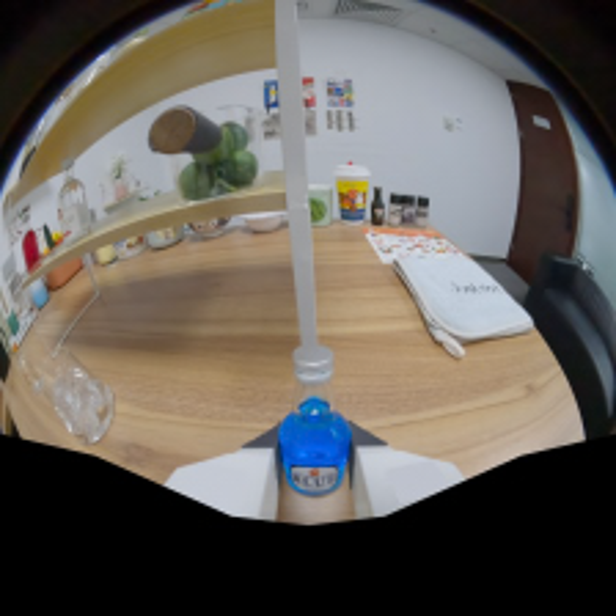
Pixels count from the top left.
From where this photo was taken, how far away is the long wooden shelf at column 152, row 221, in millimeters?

Maybe 119 mm.

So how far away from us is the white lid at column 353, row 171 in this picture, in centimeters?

The white lid at column 353, row 171 sits about 47.9 cm away.

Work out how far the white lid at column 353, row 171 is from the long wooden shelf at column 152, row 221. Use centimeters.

Straight line: 48.7 cm.

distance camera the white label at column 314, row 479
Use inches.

Somewhere near 3.6 in.

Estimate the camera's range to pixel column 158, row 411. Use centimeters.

I'd estimate 18.1 cm.

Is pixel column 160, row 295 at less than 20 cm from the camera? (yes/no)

No

